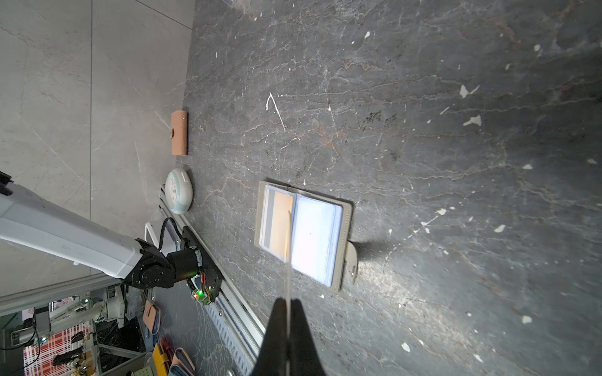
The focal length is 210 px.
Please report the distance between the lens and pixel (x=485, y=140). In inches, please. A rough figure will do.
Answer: 7
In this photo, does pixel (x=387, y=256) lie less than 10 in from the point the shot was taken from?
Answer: yes
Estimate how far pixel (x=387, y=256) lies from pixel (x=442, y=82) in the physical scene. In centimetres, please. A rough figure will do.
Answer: 16
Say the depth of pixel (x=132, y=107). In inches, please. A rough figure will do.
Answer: 22
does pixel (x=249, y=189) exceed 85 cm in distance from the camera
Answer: no
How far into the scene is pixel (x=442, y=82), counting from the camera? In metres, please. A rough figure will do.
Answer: 0.18
